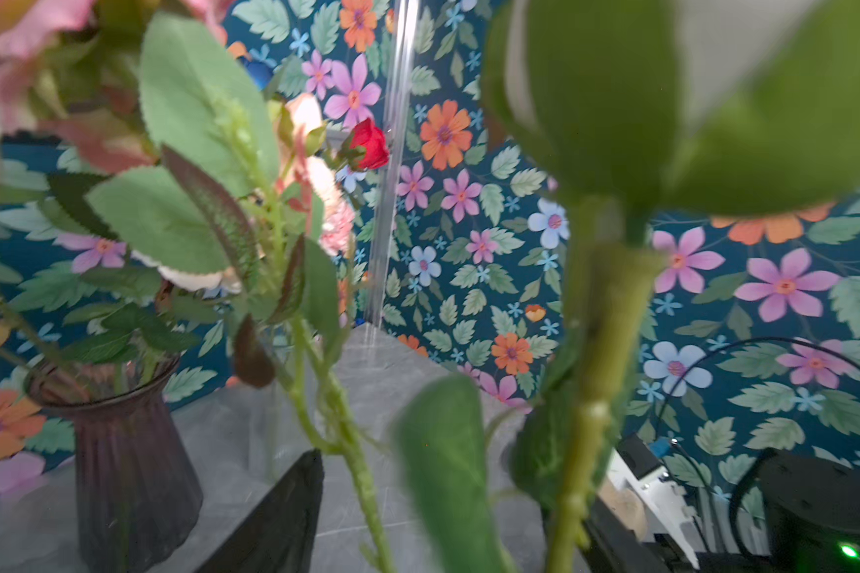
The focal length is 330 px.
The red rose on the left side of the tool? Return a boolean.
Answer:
true
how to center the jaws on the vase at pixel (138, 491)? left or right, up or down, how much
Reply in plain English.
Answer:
Getting the TCP in line with the vase at pixel (138, 491) takes 0.278 metres left and 0.221 metres down.
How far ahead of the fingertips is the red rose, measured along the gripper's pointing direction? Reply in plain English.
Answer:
Only counting the approach direction, the red rose is forward of the fingertip plane by 0.390 metres.
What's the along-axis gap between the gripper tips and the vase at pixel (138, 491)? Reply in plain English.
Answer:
The axial distance from the jaws to the vase at pixel (138, 491) is 0.139 metres.
